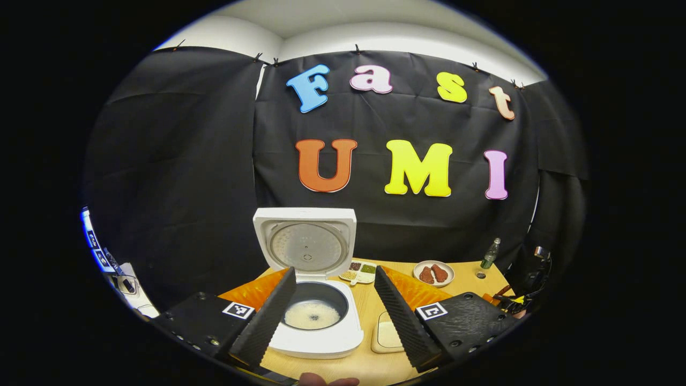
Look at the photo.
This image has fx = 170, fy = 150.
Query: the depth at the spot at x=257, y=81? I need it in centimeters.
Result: 73.5 centimeters
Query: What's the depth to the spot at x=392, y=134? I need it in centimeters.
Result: 74.1 centimeters
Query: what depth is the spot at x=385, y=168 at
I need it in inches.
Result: 30.7 inches
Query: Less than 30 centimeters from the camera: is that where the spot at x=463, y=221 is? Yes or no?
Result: no
